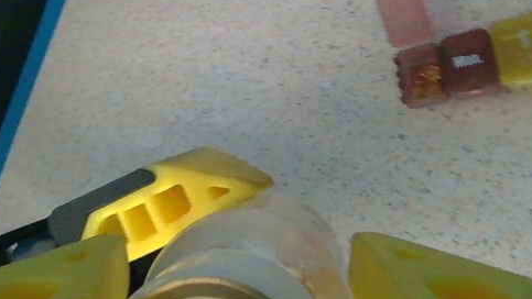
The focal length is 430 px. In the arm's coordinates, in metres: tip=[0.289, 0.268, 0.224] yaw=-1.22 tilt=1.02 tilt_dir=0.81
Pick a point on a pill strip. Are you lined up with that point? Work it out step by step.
Pill strip: at (472, 61)
Where the gripper would land if lowered straight down: (450, 271)
Error right in the picture ≈ 0.039 m
Error up in the picture ≈ 0.116 m
Picture right, in the arm's axes = (cos(yaw), sin(yaw)) = (cos(-1.22), sin(-1.22)) = (0.344, -0.939)
Picture up, in the arm's axes = (-sin(yaw), cos(yaw)) = (0.939, 0.344)
Move = error right * picture right + error up * picture up = 0.039 * (0.344, -0.939) + 0.116 * (0.939, 0.344) = (0.122, 0.003) m
Goal = tip + move = (0.289, 0.268) + (0.122, 0.003) = (0.411, 0.271) m
Length of the move = sqrt(0.122^2 + 0.003^2) = 0.122 m
Lined up (within 0.02 m)? 0.122 >= 0.02, so no
